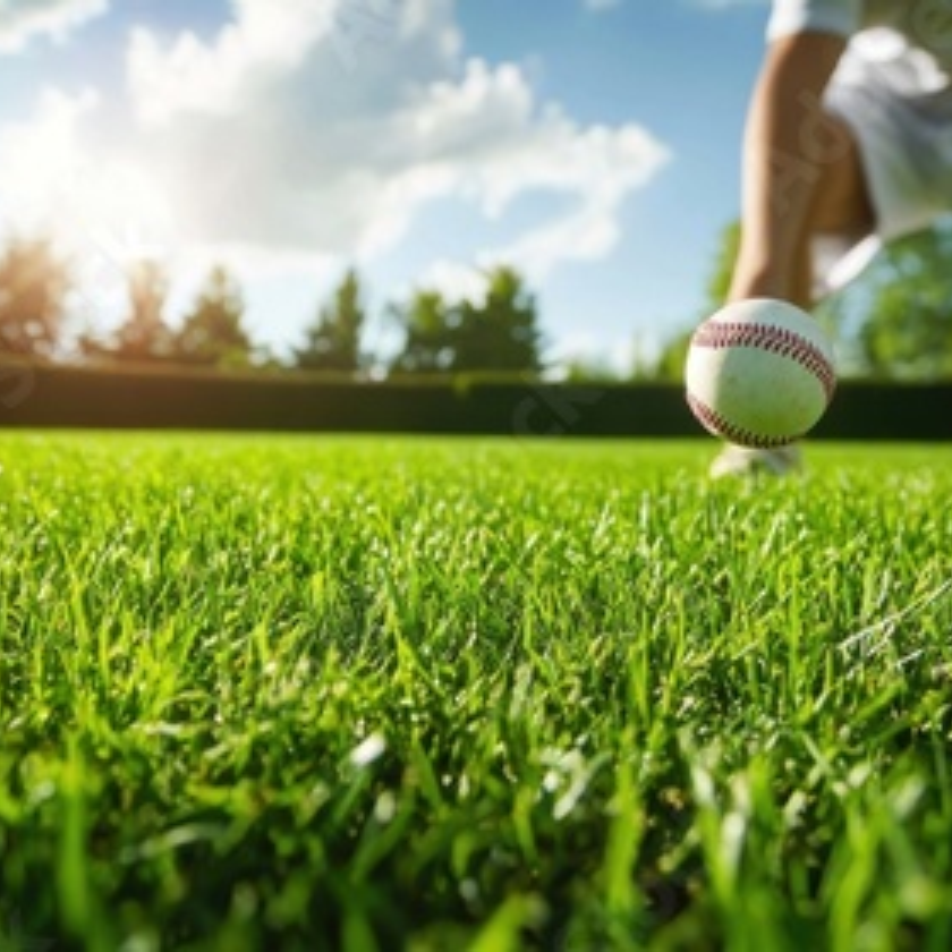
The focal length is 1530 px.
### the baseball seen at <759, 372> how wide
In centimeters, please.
7.4

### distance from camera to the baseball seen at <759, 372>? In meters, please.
0.764

